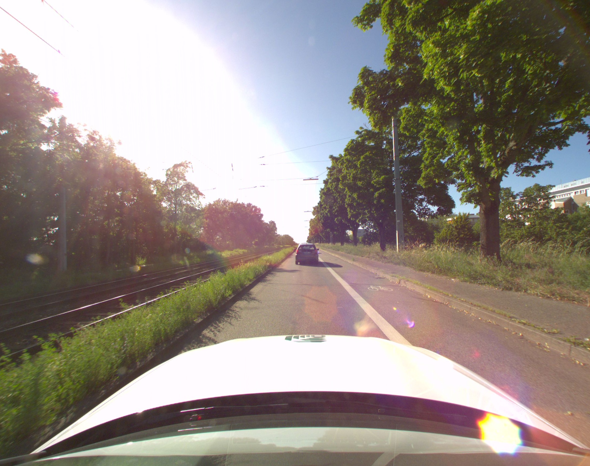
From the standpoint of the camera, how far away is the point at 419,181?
1203 cm

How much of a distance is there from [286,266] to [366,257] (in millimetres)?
8167

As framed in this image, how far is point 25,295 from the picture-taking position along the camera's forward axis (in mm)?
8757

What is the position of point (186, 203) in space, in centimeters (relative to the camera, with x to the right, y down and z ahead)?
(-1557, -419, 3631)

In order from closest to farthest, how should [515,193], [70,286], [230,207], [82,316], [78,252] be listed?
[82,316] → [70,286] → [78,252] → [515,193] → [230,207]

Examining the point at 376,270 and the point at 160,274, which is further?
the point at 160,274

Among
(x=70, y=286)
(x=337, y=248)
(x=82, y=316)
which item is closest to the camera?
(x=82, y=316)

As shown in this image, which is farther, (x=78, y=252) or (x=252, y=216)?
(x=252, y=216)

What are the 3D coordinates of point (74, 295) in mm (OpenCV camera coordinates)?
(-8117, 2276, 9323)

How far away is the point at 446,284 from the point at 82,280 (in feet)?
47.7

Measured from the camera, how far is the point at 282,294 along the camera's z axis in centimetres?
719

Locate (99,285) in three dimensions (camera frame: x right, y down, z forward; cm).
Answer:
(-835, 223, 1080)

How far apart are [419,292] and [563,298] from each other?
9.98ft

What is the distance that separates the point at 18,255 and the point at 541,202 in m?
68.3

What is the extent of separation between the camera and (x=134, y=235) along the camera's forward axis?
24.7 m

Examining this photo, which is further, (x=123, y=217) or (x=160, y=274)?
(x=123, y=217)

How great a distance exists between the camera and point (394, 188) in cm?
2040

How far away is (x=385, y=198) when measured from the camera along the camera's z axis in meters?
18.2

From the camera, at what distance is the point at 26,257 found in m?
26.4

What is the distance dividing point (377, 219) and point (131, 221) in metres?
24.1

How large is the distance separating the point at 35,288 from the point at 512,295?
49.6ft

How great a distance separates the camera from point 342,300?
251 inches

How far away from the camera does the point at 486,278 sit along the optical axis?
23.5 ft
